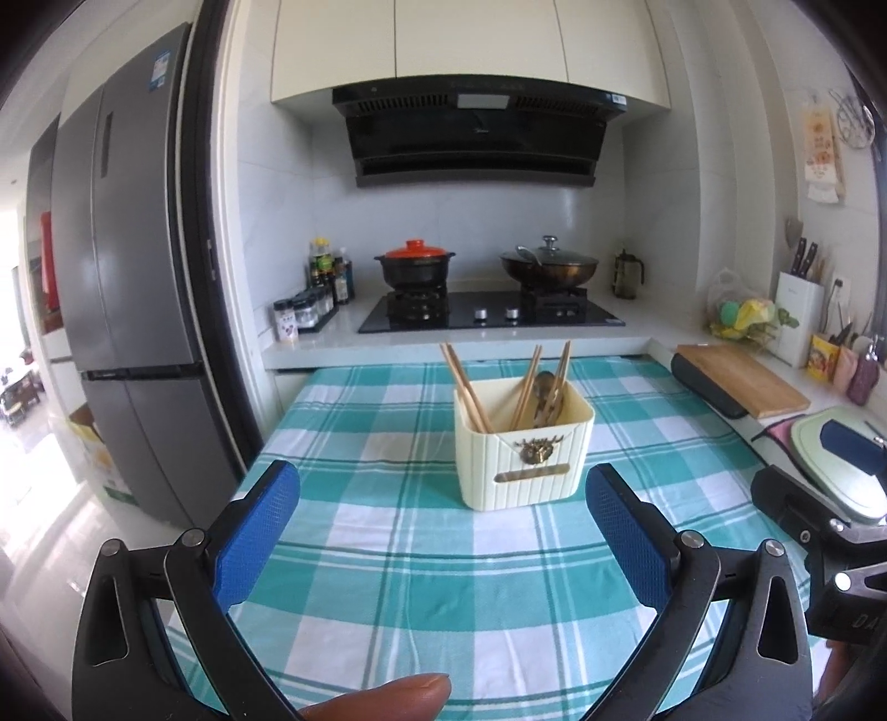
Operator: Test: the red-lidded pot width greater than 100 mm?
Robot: yep
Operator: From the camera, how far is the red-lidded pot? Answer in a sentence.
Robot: I'd estimate 962 mm.
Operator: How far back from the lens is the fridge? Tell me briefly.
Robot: 879 mm or so.
